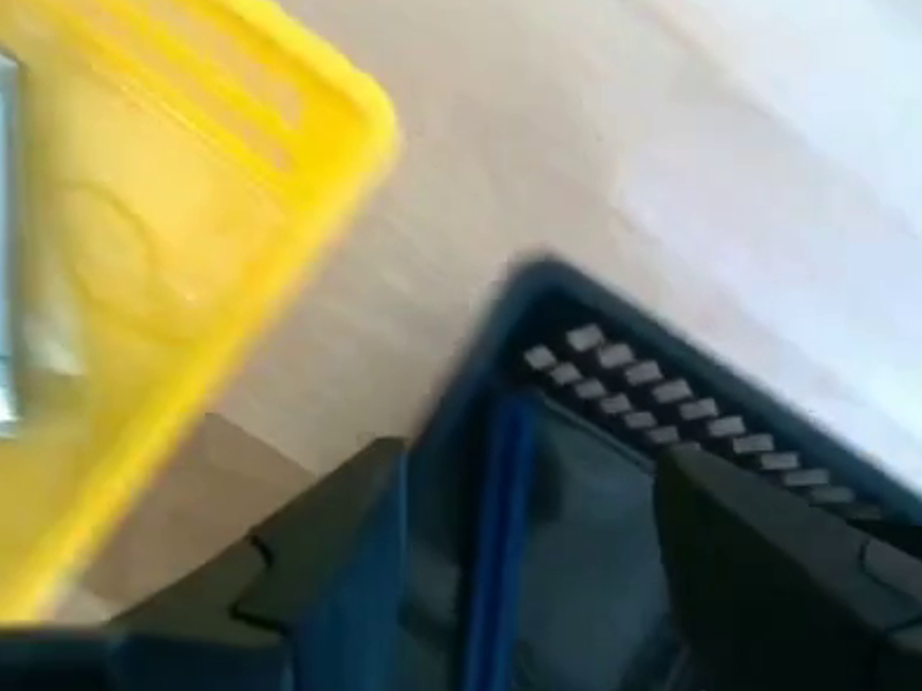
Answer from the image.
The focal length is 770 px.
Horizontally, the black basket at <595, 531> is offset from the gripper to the right.
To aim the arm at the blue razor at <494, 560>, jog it 4mm to the left and 53mm down.
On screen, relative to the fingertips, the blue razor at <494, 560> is lower.
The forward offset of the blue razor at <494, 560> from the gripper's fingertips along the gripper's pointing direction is 52mm.
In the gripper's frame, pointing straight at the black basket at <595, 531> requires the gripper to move down.
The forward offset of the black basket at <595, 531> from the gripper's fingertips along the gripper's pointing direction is 59mm.
